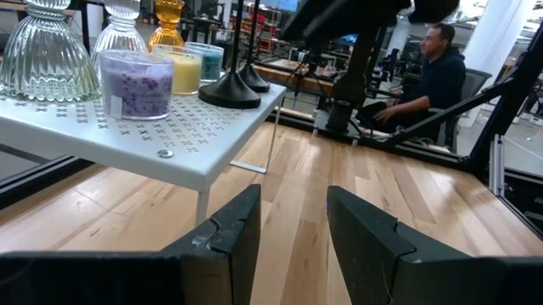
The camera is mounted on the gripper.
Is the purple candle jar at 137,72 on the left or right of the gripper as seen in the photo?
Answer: left
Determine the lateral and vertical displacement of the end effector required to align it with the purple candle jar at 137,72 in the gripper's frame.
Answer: 11.4cm to the left, 4.3cm up
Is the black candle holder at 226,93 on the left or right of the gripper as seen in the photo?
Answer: left
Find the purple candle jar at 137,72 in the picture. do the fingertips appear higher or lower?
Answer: lower
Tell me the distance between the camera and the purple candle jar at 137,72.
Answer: 20.6cm
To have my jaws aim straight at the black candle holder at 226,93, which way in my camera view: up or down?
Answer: up
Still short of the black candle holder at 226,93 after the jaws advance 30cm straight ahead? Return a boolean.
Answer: false
